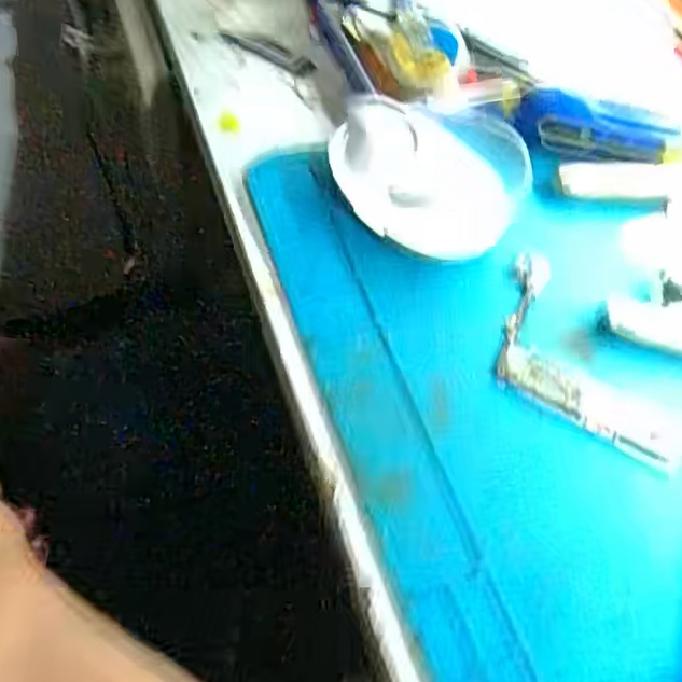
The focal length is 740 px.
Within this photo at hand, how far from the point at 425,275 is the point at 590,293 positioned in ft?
0.253

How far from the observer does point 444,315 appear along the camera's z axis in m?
0.316

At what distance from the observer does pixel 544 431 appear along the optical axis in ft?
0.976

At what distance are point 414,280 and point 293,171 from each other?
0.085 metres

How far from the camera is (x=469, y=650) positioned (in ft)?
0.844

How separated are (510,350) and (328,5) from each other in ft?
0.775

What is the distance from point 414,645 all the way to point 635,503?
9.9cm

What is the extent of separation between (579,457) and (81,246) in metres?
0.849

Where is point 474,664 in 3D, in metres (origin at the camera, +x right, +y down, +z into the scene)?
(0.045, 0.106, 0.255)

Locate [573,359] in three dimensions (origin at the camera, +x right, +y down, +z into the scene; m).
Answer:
(0.100, 0.008, 0.311)

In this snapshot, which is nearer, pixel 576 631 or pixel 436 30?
pixel 576 631

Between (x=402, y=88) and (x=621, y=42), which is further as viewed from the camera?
(x=621, y=42)

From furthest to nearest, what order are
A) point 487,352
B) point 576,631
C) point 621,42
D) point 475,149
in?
point 621,42 → point 475,149 → point 487,352 → point 576,631

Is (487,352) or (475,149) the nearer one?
(487,352)

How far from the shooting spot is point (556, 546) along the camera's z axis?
27.5 cm

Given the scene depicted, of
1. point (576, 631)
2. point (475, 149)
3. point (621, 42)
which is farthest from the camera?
point (621, 42)

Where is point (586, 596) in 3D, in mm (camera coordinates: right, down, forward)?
(88, 90, 266)

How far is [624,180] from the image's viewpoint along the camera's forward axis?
35.6 cm

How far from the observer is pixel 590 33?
1.472 ft

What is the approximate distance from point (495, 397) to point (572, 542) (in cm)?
6.3

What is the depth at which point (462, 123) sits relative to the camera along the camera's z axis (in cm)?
36.0

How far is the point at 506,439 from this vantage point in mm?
297

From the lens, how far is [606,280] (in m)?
0.332
